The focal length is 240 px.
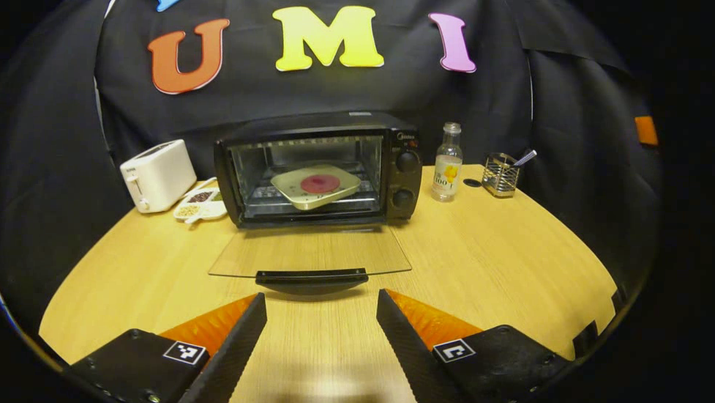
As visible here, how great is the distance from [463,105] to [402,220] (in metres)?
0.565

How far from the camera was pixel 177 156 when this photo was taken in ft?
1.512

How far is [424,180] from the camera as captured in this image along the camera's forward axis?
563mm

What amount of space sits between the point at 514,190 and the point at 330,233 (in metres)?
0.457

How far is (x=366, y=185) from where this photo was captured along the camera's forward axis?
427 millimetres

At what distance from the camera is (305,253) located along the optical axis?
0.331 meters

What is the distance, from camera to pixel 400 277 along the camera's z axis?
0.291 meters

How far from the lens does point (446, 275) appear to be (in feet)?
0.951

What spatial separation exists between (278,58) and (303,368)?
756 mm

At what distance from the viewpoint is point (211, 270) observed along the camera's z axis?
0.925ft

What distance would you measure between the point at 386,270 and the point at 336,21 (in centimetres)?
73.7

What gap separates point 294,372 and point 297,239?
0.770ft

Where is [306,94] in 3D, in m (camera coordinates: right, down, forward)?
(-0.135, -0.345, 0.585)

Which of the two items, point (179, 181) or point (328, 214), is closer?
point (328, 214)

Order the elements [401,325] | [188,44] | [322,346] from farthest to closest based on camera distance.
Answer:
[188,44] > [322,346] > [401,325]

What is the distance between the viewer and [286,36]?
0.492 meters

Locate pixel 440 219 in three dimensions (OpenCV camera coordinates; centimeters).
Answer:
(15.4, 3.7, 40.9)

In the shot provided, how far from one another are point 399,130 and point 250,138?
21.1cm

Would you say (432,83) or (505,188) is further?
(432,83)

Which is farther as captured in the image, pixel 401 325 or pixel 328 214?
pixel 328 214

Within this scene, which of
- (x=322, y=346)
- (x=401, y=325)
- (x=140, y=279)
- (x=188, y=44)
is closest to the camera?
(x=401, y=325)

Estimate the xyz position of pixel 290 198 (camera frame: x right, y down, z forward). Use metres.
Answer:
(-0.106, -0.004, 0.357)

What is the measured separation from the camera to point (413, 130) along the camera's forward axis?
12.36 inches
